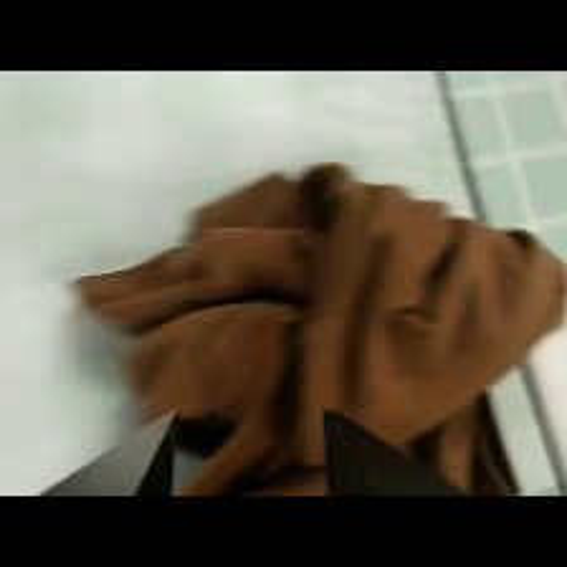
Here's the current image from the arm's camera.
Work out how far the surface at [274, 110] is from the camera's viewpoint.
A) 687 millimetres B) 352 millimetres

B) 352 millimetres

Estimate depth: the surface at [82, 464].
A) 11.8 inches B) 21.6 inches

A) 11.8 inches

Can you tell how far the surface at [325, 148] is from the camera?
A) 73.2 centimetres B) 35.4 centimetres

B) 35.4 centimetres

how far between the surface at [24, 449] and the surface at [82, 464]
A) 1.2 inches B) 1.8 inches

A) 1.2 inches

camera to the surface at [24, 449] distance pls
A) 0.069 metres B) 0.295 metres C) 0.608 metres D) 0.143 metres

B) 0.295 metres

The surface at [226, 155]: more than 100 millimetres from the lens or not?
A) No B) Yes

B) Yes

